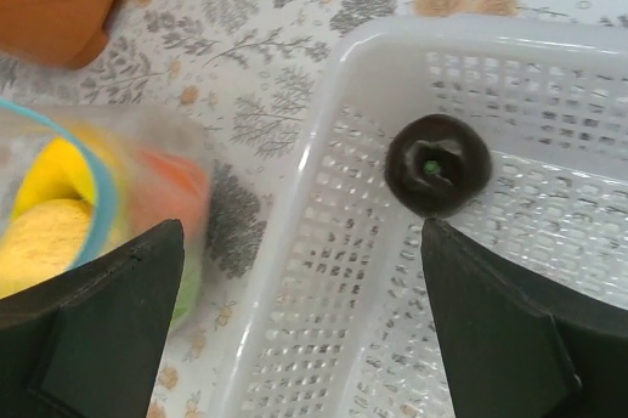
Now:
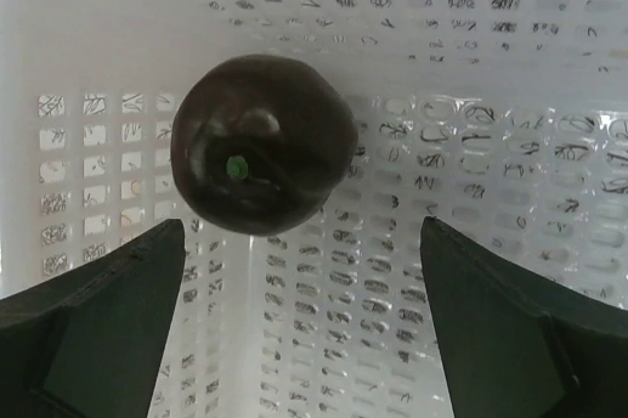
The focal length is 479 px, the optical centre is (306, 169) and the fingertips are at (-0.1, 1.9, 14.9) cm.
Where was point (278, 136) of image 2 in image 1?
[459, 156]
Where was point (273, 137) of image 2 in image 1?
[457, 156]
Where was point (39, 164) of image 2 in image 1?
[331, 138]
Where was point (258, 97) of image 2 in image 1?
[452, 133]
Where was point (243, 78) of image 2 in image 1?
[442, 122]
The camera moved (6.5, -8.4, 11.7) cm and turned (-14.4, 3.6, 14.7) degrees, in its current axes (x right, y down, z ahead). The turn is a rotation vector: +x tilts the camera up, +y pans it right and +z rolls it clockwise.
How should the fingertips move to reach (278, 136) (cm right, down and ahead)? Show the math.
Match in image 1: (459, 156)
Lens distortion: small
Without the rotation = (459, 156) rotated by (14.4, -3.6, -14.7) degrees = (409, -2)
Shift in y = -2 - 136 = -138 px
Pixels from centre = -2 - 169 = -171 px
Depth = (focal length × move down - pixels from centre × move ahead) / shift = (479 × (-8.4) - (-171) × 11.7) / (-138) = (-4023.6 - (-2000.7)) / (-138) = -2022.9 / (-138) = 14.7 cm
Right of the camera = (x - centre x) × depth / focal length = (278 - 306) × 14.7 / 479 = -0.9 cm
Down from the camera = (y - centre y) × depth / focal length = (136 - 169) × 14.7 / 479 = -1.0 cm
From the fingertips = (right, down, depth) - fingertips = (-0.9, -1.0, 14.7) - (-0.1, 1.9, 14.9) = (-0.8, -2.9, -0.2) cm
Between the fingers? no
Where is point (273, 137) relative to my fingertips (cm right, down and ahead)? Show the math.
Match in image 1: (457, 156)
Lens distortion: small
Without the rotation = (457, 156) rotated by (14.4, -3.6, -14.7) degrees = (407, -1)
Shift in y = -1 - 137 = -138 px
Pixels from centre = -1 - 169 = -170 px
Depth = (focal length × move down - pixels from centre × move ahead) / shift = (479 × (-8.4) - (-170) × 11.7) / (-138) = (-4023.6 - (-1989)) / (-138) = -2034.6 / (-138) = 14.7 cm
Right of the camera = (x - centre x) × depth / focal length = (273 - 306) × 14.7 / 479 = -1.0 cm
Down from the camera = (y - centre y) × depth / focal length = (137 - 169) × 14.7 / 479 = -1.0 cm
From the fingertips = (right, down, depth) - fingertips = (-1.0, -1.0, 14.7) - (-0.1, 1.9, 14.9) = (-0.9, -2.9, -0.2) cm
Between the fingers? no
